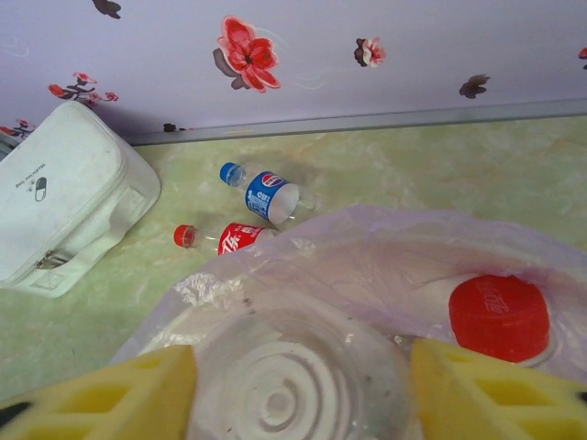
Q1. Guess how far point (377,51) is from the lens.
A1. Somewhere near 16.9 inches.

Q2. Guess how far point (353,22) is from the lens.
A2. Somewhere near 15.6 inches.

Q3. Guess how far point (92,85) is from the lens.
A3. Somewhere near 21.8 inches.

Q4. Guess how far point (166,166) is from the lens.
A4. Somewhere near 23.0 inches.

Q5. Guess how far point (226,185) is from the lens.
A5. Somewhere near 21.1 inches.

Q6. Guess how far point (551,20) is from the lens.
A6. Somewhere near 14.4 inches.

